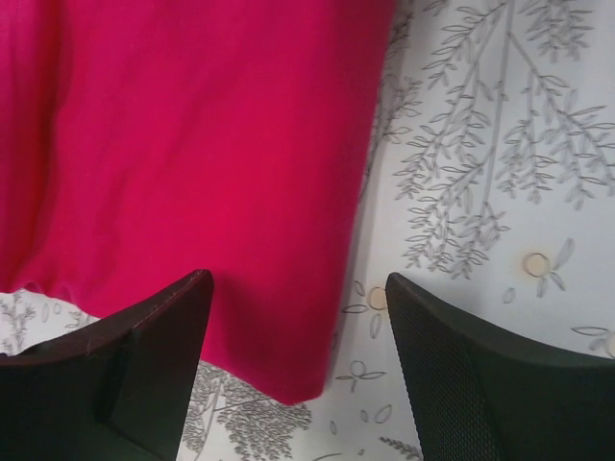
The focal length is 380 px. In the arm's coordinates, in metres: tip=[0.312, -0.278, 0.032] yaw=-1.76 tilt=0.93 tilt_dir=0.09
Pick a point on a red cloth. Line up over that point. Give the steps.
Red cloth: pixel (186, 134)
Going straight down, the gripper lands at: (296, 279)
Offset right in the picture ≈ -0.054 m
Offset up in the picture ≈ 0.063 m
Picture right, in the arm's axes = (cos(yaw), sin(yaw)) = (cos(-1.76), sin(-1.76)) = (-0.188, -0.982)
Picture up, in the arm's axes = (-sin(yaw), cos(yaw)) = (0.982, -0.188)
Move = offset right × picture right + offset up × picture up = -0.054 × (-0.188, -0.982) + 0.063 × (0.982, -0.188) = (0.072, 0.041) m
Goal = tip + move = (0.312, -0.278) + (0.072, 0.041) = (0.384, -0.237) m
Length of the move = √(0.072² + 0.041²) = 0.083 m
Lined up already (within 0.02 m)? 0.083 ≥ 0.02, so no
